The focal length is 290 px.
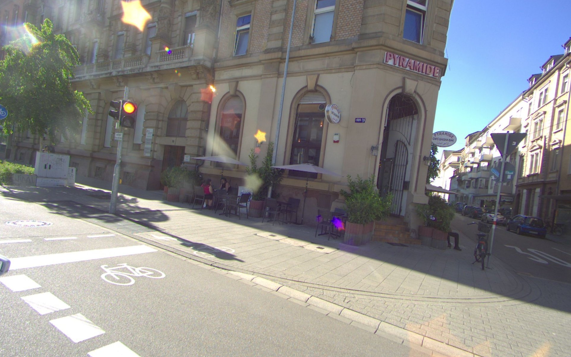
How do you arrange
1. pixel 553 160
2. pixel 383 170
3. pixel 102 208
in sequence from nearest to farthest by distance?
pixel 102 208, pixel 383 170, pixel 553 160

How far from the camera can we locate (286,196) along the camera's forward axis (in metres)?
11.6

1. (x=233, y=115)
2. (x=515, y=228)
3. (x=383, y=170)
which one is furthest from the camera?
(x=515, y=228)

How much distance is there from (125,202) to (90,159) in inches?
433

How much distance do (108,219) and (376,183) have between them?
8159 millimetres

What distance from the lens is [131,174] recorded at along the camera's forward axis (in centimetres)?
1751

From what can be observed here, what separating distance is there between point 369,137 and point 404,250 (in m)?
3.67

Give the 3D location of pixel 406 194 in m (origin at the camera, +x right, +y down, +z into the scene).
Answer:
(4.44, 0.56, 10.72)

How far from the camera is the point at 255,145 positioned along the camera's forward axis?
40.7ft

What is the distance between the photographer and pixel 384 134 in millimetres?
10387

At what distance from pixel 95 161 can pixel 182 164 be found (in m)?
8.07

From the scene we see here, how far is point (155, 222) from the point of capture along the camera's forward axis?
26.9 ft

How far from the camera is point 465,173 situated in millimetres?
65261

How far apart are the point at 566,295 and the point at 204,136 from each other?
1348cm

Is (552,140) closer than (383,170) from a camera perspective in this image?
No

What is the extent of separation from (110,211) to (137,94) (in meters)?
10.7

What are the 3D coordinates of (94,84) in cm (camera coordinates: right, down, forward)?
(-1255, -591, 1954)

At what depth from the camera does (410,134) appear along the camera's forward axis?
10910mm

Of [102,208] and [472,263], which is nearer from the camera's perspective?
[472,263]

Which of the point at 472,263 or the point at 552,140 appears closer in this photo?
the point at 472,263

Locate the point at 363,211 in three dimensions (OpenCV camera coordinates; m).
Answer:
(2.28, 0.92, 8.59)

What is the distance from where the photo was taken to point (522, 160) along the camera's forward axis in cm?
3457

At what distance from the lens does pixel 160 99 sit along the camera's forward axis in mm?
16187
